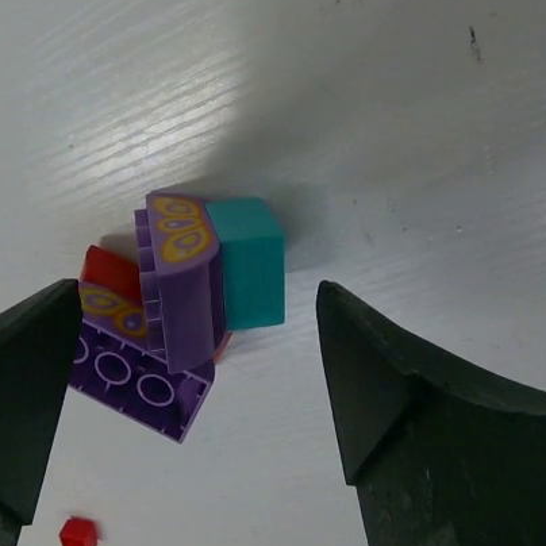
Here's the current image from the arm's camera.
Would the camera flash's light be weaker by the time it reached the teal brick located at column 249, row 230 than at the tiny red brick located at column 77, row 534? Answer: no
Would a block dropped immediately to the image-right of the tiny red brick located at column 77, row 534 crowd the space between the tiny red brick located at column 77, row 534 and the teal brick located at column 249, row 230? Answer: yes
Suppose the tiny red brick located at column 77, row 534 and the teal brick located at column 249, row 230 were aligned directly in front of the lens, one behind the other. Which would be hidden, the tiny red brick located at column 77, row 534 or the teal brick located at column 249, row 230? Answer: the tiny red brick
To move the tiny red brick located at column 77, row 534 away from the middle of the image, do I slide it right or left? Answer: left
